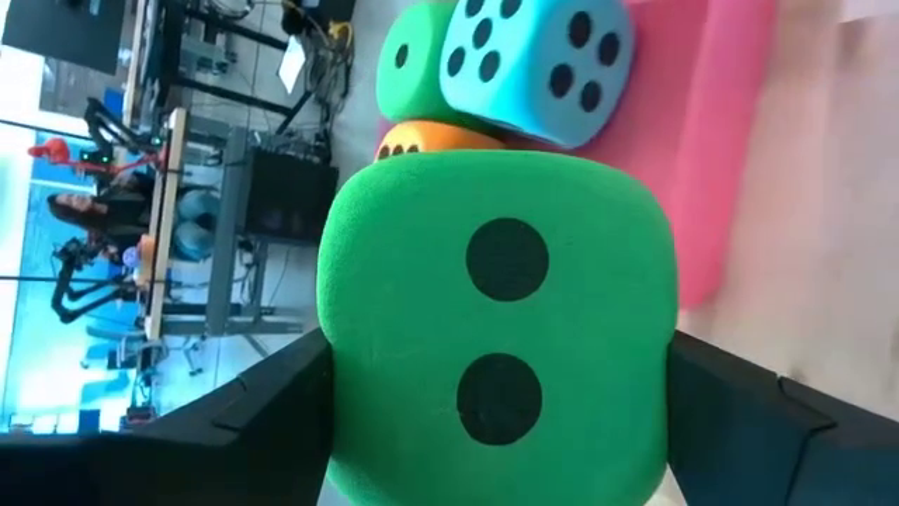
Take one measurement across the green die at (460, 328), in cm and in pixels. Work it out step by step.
Real span ≈ 7.0 cm
Edges: (323, 328), (673, 328)
Span in the image = 673 - 323 = 350 px
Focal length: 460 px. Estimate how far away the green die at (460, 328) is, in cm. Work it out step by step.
Depth = focal length * real span / span in the image = 460 * 7.0 / 350 = 9.2 cm
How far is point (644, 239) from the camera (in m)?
0.092
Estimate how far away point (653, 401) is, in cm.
8.9
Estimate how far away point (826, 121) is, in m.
0.189
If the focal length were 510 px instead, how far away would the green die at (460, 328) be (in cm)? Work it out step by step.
Depth = focal length * real span / span in the image = 510 * 7.0 / 350 = 10.2 cm
